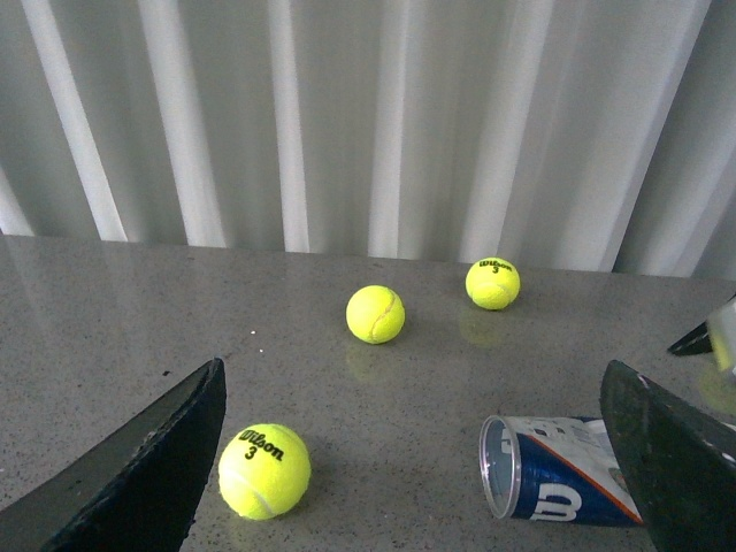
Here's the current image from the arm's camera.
(1) how far is the can off the gripper line vertically in the hand cam
Give it in m. A rough figure will do. Leave out the unit. Count up as positive.
Solution: -0.19
(2) Left or right: where is the can relative to the jaws?
Solution: right
(3) Quick check: fingertips to the can, along the approach axis, how far? Give it in m. A rough figure will do. Leave out the unit.
Solution: 0.13
